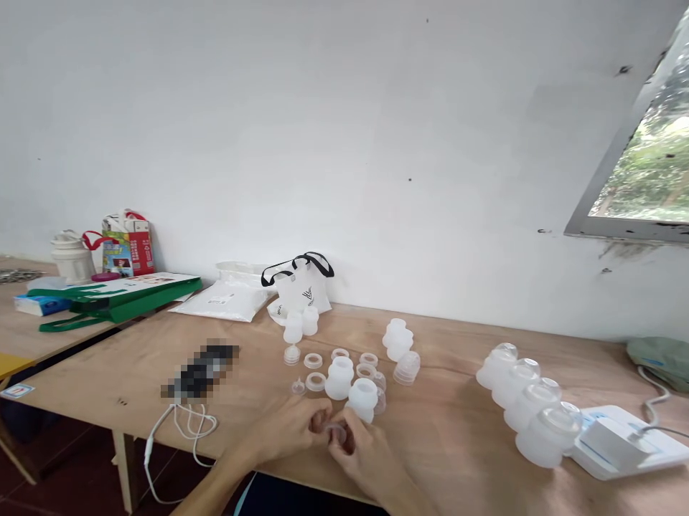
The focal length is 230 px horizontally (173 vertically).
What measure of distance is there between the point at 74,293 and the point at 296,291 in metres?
0.626

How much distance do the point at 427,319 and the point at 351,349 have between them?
1.221 feet

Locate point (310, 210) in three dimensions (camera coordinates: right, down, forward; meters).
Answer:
(-0.119, -0.218, 0.788)

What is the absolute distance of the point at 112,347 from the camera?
1.618 feet

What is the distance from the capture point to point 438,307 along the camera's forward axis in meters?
0.874

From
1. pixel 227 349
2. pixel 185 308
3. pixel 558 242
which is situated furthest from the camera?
pixel 558 242

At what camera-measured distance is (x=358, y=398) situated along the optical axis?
1.246 feet

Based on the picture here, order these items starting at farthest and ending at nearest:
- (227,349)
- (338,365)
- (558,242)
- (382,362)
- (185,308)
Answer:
(558,242), (185,308), (382,362), (227,349), (338,365)

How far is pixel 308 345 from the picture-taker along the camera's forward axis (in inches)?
23.54

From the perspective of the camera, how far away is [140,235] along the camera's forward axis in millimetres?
796

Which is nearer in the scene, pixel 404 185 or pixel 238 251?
pixel 404 185

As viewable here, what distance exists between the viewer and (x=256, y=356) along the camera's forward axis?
21.37 inches

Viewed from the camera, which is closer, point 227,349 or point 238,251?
point 227,349

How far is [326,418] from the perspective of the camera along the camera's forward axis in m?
0.359

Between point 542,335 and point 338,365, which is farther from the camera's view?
point 542,335

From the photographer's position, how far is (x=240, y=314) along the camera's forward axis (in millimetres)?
651

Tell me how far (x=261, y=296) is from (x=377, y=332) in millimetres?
405

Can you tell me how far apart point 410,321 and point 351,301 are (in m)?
0.218

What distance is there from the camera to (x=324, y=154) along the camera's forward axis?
71.3 centimetres

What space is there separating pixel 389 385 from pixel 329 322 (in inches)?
11.34

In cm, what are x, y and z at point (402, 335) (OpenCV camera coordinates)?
(14.2, 25.7, 59.3)

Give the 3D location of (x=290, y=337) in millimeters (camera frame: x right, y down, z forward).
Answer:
(-147, 283, 599)

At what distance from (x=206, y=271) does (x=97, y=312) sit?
0.380 m
